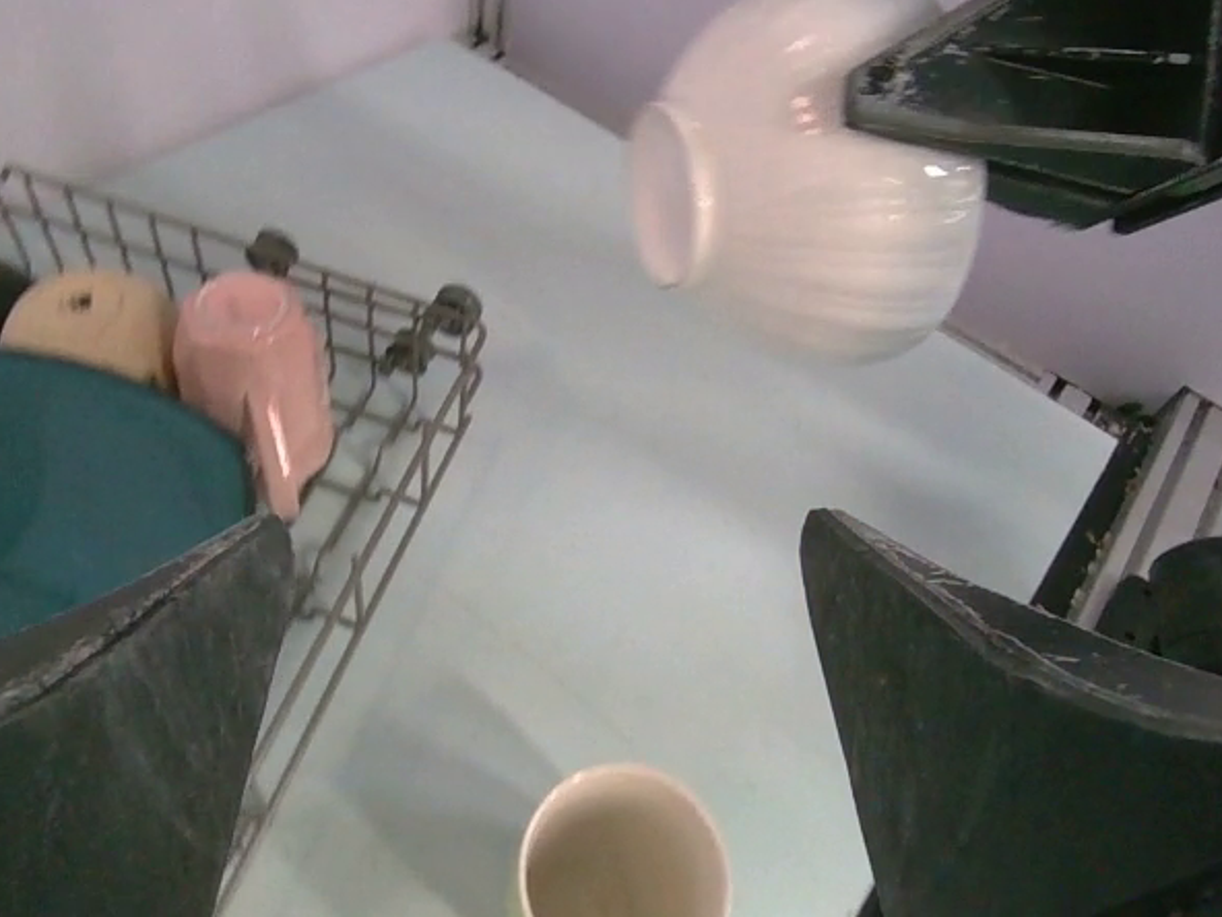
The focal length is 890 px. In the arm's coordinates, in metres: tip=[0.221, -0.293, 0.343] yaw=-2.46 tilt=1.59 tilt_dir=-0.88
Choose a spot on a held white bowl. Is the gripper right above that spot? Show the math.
Held white bowl: pixel (820, 184)
Going straight down, the gripper lands: below the image
Offset right in the image: about 0.069 m
Offset up in the image: about 0.106 m
Image right, in the arm's axes = (cos(yaw), sin(yaw)) = (cos(-2.46), sin(-2.46)) = (-0.777, -0.630)
Image up, in the arm's axes = (-sin(yaw), cos(yaw)) = (0.630, -0.777)
Move = offset right * image right + offset up * image up = 0.069 * (-0.777, -0.630) + 0.106 * (0.630, -0.777) = (0.013, -0.126) m
Goal = tip + move = (0.221, -0.293) + (0.013, -0.126) = (0.234, -0.419) m
Distance to move = sqrt(0.013^2 + (-0.126)^2) = 0.127 m
Lined up (within 0.02 m)? 0.127 >= 0.02, so no
